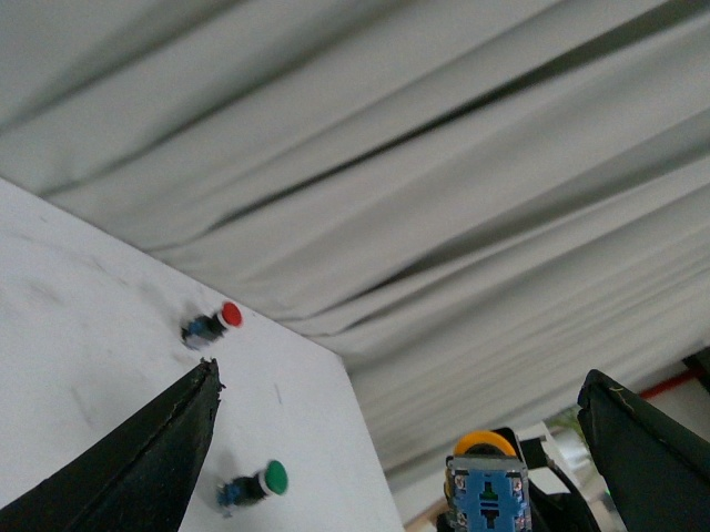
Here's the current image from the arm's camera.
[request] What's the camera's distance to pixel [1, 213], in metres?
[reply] About 0.427 m.
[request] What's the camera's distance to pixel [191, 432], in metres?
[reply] About 0.085 m.
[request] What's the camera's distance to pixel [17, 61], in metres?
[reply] About 0.349 m.
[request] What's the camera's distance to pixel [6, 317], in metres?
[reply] About 0.379 m.
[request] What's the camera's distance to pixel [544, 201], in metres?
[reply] About 0.787 m.
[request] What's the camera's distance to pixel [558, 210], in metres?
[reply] About 0.800 m.
